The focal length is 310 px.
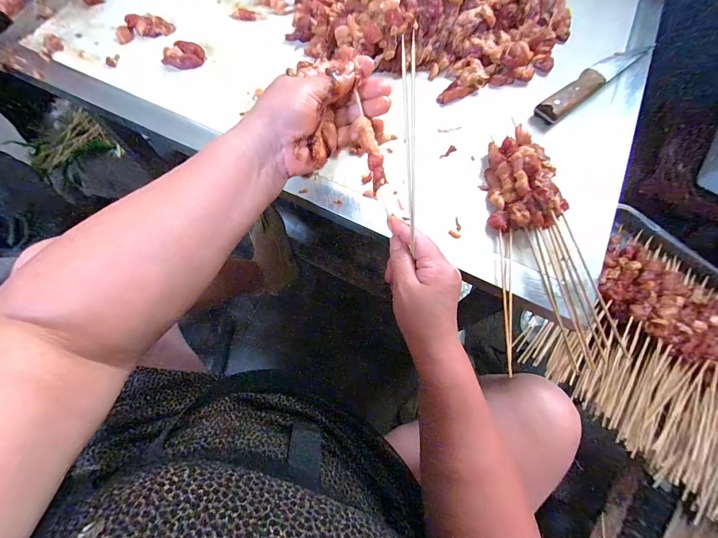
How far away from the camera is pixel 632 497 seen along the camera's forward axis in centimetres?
49.5

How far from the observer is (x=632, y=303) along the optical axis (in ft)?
1.553

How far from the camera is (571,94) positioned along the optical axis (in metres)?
0.402

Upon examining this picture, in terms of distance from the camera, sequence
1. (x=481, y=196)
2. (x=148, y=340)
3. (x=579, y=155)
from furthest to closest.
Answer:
(x=579, y=155), (x=481, y=196), (x=148, y=340)

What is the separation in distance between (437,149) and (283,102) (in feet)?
0.735

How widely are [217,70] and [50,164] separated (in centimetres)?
45.5

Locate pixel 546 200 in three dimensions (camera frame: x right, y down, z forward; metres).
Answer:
(0.202, -0.074, 0.330)

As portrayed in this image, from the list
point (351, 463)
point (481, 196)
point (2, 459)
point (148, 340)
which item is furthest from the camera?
point (481, 196)

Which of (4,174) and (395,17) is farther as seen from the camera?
(4,174)

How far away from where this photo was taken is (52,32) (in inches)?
17.63

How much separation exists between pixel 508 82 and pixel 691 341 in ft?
1.504

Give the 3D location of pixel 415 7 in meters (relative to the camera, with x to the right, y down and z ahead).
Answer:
(0.075, -0.344, 0.405)

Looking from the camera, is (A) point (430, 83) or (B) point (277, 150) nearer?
(B) point (277, 150)

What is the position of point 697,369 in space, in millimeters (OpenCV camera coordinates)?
(485, 144, 441)

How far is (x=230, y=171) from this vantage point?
0.797 feet

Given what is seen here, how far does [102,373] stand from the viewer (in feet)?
0.686

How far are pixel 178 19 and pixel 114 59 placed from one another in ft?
0.370

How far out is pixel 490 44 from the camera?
0.423m

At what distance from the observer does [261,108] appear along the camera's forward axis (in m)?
0.245

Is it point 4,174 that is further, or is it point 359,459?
point 4,174

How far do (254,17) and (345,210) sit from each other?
367 mm

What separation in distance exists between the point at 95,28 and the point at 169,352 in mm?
488

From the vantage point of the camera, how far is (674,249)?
1.642 feet
